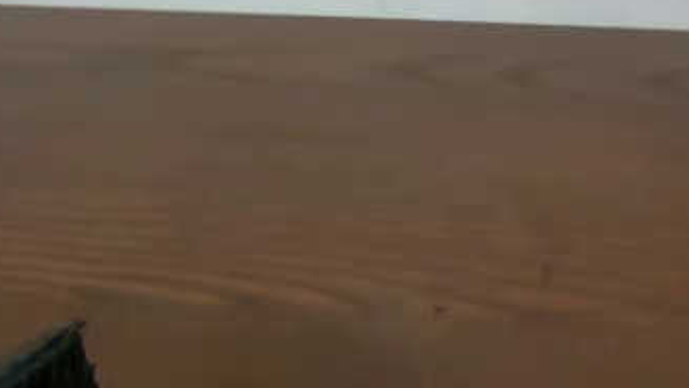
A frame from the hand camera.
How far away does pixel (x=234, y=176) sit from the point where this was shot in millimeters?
424 millimetres.
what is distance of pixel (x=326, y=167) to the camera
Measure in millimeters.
426 millimetres.
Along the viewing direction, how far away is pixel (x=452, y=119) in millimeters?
465 millimetres.
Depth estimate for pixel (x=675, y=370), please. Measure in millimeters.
290 millimetres.
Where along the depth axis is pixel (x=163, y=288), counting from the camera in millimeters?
350 millimetres.
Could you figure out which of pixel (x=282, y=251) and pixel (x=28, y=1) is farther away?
Pixel (x=28, y=1).
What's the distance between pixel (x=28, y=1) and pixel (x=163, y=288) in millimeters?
436 millimetres.
